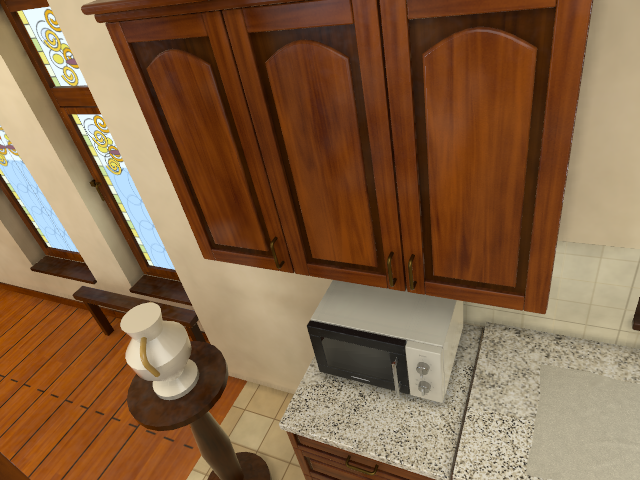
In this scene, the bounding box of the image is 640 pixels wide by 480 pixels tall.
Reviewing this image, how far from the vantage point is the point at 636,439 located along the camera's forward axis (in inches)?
54.10

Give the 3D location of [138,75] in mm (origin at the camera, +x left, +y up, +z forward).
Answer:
(503, 456, 1319)

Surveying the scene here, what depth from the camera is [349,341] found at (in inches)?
62.58

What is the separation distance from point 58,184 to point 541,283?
8.914 ft

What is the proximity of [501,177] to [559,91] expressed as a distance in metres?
0.22

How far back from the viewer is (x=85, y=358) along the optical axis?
3344 mm

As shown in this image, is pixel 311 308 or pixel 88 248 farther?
pixel 88 248

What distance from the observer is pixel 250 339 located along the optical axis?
8.566ft

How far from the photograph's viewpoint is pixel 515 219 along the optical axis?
3.678 feet

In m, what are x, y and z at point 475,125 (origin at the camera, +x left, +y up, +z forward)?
(-0.334, 0.246, 1.021)

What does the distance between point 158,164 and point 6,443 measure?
2.15m

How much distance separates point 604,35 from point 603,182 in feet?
1.31

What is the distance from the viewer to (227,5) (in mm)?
1066

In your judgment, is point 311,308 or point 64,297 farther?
point 64,297

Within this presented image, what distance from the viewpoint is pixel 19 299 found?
4052 millimetres

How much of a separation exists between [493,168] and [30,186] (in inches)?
127.50

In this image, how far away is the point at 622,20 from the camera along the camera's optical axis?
42.34 inches

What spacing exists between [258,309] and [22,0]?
1840mm

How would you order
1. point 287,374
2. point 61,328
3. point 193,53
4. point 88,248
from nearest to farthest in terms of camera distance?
point 193,53 → point 287,374 → point 88,248 → point 61,328

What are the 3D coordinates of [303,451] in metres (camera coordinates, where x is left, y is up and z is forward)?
(0.061, -0.784, 1.764)

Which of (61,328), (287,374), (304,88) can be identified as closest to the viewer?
(304,88)

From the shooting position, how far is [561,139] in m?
0.96

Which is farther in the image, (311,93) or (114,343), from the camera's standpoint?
(114,343)
